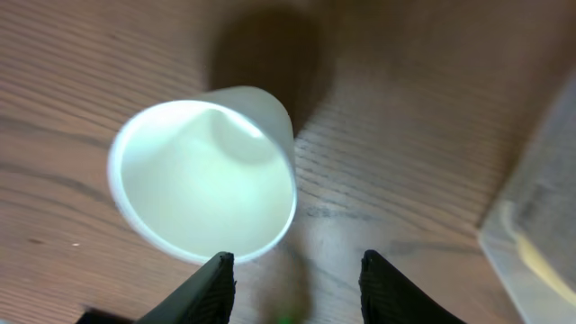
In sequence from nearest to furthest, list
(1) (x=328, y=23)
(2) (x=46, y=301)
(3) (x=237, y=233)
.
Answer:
(3) (x=237, y=233), (1) (x=328, y=23), (2) (x=46, y=301)

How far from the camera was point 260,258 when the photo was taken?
0.799 ft

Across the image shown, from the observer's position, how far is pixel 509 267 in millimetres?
219

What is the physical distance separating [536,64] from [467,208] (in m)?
0.098

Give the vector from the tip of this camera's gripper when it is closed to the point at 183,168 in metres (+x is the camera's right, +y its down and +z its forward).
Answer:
(-0.058, -0.030, 0.065)

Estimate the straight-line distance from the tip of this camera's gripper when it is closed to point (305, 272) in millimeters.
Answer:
160

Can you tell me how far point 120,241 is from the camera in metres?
0.254

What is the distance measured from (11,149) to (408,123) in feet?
0.976

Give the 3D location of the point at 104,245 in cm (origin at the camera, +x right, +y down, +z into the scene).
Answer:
(-16.5, 7.4, 25.8)

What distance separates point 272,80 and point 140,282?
0.226m

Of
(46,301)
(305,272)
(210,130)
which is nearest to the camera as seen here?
(210,130)

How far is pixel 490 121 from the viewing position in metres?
0.178

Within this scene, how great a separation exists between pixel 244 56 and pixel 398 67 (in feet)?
0.304

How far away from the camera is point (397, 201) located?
0.681 feet

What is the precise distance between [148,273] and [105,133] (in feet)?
0.438

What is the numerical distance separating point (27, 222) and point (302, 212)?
0.247 meters

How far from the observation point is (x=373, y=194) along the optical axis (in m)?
0.208

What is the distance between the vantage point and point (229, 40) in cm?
17.7

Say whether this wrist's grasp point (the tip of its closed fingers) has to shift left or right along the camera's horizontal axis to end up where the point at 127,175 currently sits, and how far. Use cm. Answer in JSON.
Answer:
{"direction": "left", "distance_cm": 6.9}

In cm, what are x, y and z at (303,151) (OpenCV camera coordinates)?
(0.9, -0.7, 20.0)

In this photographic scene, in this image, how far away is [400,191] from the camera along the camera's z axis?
20.4cm

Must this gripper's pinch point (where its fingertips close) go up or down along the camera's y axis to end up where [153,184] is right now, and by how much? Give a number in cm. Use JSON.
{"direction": "up", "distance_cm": 2.3}

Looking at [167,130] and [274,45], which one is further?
[274,45]

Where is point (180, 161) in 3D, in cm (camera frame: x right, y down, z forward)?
(-6.0, 0.0, 15.9)

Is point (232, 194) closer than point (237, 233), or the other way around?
point (237, 233)

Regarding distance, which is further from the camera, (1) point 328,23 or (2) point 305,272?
(2) point 305,272

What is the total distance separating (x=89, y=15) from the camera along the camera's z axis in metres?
0.180
